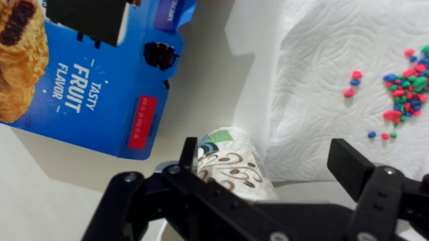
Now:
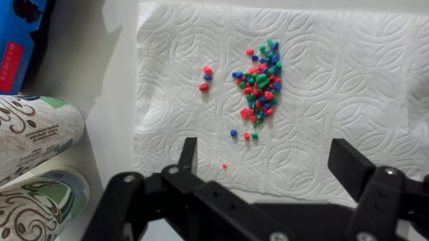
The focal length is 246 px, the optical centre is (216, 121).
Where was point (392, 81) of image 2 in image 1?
out of view
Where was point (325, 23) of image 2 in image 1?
out of view
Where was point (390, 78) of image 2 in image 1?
out of view
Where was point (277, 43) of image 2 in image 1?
out of view
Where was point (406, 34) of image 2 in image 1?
out of view
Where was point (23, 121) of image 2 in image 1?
hidden
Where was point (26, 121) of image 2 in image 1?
hidden
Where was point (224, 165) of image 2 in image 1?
hidden
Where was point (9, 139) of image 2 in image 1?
hidden
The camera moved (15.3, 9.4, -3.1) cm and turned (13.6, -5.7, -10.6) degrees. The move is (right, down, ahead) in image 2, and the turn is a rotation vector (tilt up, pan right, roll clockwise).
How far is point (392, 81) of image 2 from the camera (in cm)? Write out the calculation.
In image 1: out of view, so can't triangulate
Depth ~ 22.1 cm
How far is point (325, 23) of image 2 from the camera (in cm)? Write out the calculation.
In image 1: out of view, so can't triangulate
Depth ~ 22.3 cm
